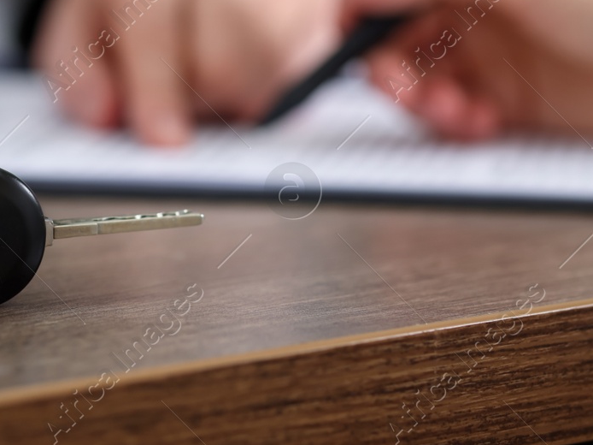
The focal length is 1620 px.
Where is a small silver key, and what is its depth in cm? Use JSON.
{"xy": [119, 223], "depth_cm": 32.7}
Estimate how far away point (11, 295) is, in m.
0.316
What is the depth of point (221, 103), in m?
0.525
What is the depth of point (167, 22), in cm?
52.5
